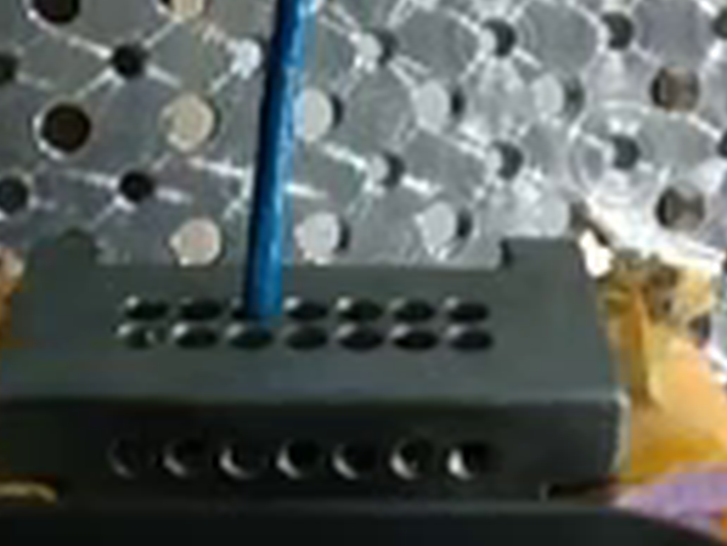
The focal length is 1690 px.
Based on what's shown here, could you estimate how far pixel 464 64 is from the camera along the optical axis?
0.951 ft

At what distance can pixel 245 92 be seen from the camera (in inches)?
11.19

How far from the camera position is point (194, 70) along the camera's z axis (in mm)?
282

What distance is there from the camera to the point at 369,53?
0.942 ft

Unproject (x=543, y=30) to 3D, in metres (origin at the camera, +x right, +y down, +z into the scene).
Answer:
(0.031, -0.042, 0.292)

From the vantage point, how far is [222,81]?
28.3 cm

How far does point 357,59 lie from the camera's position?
0.287m

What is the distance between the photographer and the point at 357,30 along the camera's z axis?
0.286 m

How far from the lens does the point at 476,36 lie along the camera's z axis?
0.951 ft

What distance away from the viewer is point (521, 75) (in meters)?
0.292
